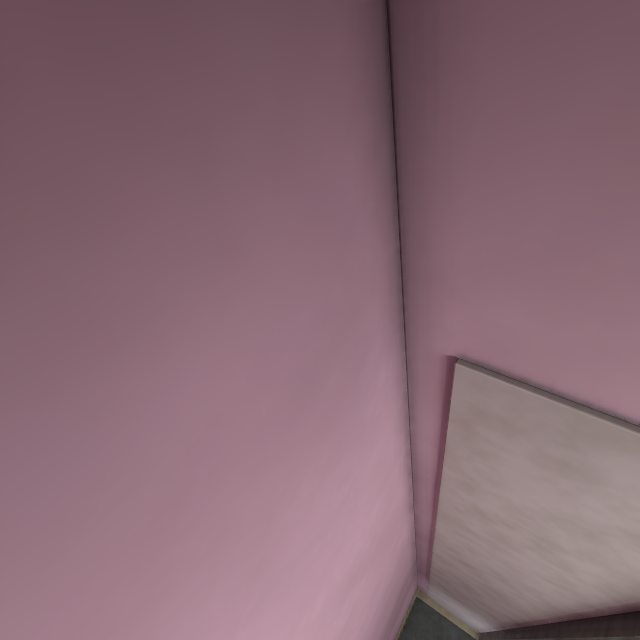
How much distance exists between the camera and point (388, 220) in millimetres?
242

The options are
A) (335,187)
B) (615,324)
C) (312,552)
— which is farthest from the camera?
(312,552)

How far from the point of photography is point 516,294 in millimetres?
241

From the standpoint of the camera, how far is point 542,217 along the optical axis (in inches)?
7.70

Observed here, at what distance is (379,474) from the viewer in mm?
450

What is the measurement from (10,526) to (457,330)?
27.7cm

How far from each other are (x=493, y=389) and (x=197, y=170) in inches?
11.26

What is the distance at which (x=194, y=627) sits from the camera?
0.210 m

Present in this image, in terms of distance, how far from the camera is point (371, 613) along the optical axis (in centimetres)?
80.4

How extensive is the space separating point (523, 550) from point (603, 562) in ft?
0.479

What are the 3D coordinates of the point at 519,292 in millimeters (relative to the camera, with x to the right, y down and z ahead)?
(124, -17, 238)

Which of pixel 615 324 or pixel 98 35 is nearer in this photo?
pixel 98 35

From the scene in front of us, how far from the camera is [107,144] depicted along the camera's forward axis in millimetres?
95

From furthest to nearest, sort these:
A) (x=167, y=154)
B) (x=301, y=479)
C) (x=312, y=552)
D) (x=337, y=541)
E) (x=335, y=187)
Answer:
(x=337, y=541) → (x=312, y=552) → (x=301, y=479) → (x=335, y=187) → (x=167, y=154)

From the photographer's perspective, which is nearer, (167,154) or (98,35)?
(98,35)

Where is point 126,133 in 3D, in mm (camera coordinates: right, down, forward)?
(-49, -48, 98)

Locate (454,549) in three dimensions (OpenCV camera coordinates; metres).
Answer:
(0.288, 0.492, 0.822)

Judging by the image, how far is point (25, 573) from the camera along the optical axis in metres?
0.115

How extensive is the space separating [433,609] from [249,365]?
234.9 centimetres

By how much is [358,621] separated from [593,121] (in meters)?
0.824

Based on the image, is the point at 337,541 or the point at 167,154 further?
the point at 337,541

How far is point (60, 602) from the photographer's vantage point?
0.129 metres

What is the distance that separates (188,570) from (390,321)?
0.209 meters
